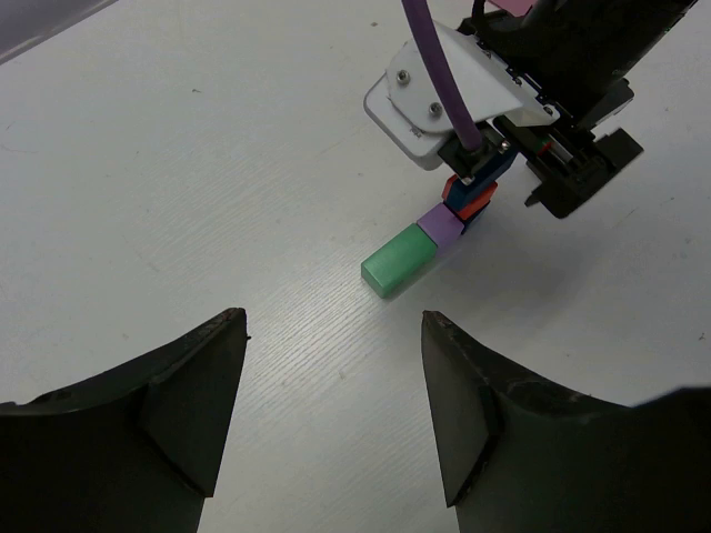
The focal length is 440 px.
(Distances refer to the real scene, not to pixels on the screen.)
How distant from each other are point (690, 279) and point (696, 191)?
0.089 m

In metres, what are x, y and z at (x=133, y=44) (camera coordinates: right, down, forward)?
(-0.237, -0.251, 0.479)

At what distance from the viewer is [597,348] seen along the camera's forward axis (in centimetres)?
36.1

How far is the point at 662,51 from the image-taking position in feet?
1.477

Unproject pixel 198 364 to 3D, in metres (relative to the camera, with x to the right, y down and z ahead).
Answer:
(-0.036, 0.022, 0.104)

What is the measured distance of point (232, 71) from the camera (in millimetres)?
462

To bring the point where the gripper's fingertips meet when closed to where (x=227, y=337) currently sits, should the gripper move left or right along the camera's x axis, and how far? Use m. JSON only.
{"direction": "left", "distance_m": 0.030}

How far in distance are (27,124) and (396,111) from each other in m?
0.452

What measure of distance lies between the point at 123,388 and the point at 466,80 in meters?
0.172

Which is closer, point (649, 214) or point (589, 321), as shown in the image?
point (589, 321)

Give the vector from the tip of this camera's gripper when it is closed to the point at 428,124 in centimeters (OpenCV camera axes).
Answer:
(3.9, -7.8, 3.3)

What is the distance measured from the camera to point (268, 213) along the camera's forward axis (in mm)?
409

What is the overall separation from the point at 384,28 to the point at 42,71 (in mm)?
378

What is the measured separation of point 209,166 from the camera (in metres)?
0.427

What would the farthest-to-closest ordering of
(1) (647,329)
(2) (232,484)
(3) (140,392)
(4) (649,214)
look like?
(4) (649,214) > (1) (647,329) > (2) (232,484) > (3) (140,392)

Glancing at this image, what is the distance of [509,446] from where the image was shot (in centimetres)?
6.7

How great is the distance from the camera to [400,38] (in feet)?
1.533

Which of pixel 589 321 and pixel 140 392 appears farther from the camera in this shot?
pixel 589 321

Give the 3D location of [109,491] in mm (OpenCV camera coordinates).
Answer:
(-38, 35, 69)

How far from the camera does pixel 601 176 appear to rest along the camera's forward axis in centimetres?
22.1

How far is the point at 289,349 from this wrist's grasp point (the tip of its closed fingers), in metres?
0.230

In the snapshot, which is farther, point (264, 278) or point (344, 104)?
point (344, 104)

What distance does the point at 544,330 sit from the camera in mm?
367

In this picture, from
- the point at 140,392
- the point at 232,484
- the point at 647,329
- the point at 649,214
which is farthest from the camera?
the point at 649,214

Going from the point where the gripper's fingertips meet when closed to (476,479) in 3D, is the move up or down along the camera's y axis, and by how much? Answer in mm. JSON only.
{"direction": "down", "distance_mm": 24}

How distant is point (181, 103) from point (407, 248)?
286mm

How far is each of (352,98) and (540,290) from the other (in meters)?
0.262
